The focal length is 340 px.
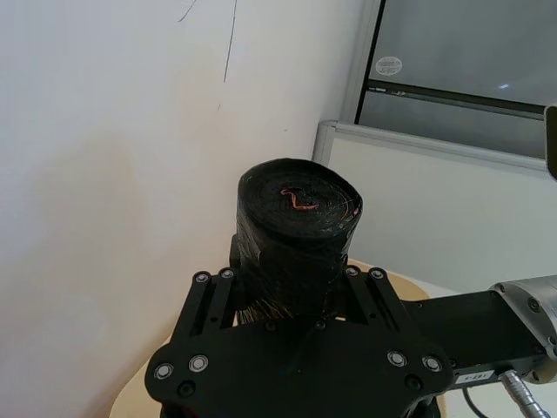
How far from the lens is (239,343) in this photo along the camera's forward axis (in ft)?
0.393

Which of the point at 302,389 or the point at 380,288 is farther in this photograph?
the point at 380,288

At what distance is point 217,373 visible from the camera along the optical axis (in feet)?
0.355

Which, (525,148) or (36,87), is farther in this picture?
(525,148)

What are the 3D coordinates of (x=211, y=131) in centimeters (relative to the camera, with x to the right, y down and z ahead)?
(-6.7, -7.9, 34.2)

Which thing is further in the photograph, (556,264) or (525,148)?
(525,148)

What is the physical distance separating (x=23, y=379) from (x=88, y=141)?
0.147 metres

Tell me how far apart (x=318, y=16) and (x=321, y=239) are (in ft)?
1.807

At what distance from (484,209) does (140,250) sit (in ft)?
2.418

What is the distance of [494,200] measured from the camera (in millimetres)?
739

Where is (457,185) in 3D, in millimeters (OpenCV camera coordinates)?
(396, -54, 750)

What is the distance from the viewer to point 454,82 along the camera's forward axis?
3.344 ft

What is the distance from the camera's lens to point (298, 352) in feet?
0.386

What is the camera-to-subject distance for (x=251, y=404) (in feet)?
0.328

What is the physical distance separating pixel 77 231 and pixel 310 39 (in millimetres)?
476

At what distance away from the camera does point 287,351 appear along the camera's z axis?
0.387 ft

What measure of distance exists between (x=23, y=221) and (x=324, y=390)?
0.565 ft

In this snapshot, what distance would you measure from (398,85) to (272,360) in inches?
44.11

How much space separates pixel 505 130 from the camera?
3.349 ft

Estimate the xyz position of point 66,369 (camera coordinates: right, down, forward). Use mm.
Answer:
(-146, 110, 234)

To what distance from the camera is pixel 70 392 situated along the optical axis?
24.3cm

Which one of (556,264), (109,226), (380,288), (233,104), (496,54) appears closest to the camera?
(380,288)

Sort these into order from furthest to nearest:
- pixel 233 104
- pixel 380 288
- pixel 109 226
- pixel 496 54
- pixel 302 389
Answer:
pixel 496 54 → pixel 233 104 → pixel 109 226 → pixel 380 288 → pixel 302 389
